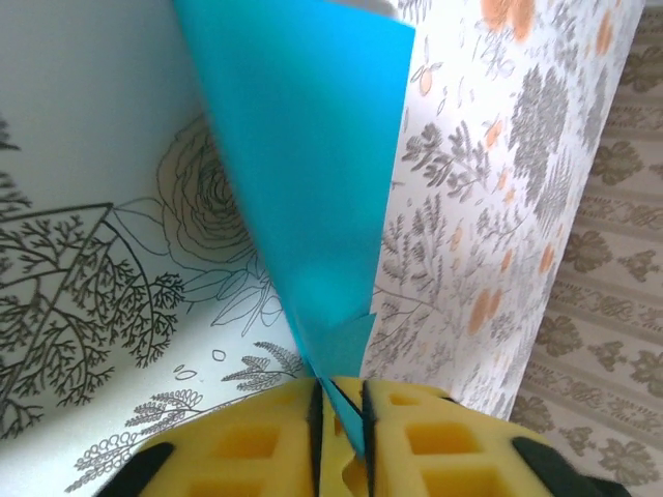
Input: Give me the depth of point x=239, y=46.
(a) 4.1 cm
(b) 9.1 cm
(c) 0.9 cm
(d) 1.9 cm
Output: b
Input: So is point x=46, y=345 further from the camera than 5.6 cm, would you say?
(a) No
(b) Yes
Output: b
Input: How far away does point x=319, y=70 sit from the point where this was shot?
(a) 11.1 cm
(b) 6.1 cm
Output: a
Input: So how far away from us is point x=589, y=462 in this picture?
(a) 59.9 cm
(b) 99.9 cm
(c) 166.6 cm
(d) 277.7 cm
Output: a
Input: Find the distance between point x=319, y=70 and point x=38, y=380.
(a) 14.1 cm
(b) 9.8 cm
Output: b
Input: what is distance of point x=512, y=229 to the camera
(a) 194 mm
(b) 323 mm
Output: b
